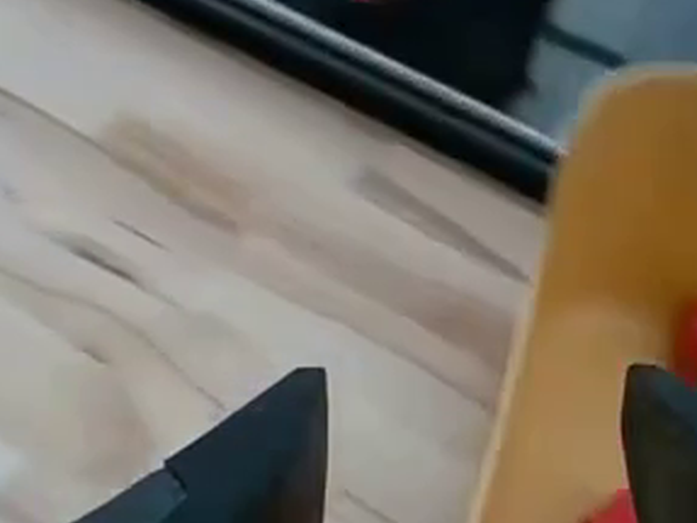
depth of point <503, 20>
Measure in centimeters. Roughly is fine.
It's about 143 cm away.
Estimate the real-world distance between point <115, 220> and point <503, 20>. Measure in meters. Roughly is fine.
It's about 1.22 m.
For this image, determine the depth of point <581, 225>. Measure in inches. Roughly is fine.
Maybe 12 in.
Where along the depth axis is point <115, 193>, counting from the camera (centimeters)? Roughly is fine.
Looks like 36 cm.
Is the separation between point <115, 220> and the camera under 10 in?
No.
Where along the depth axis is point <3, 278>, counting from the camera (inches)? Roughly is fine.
13 in, roughly.
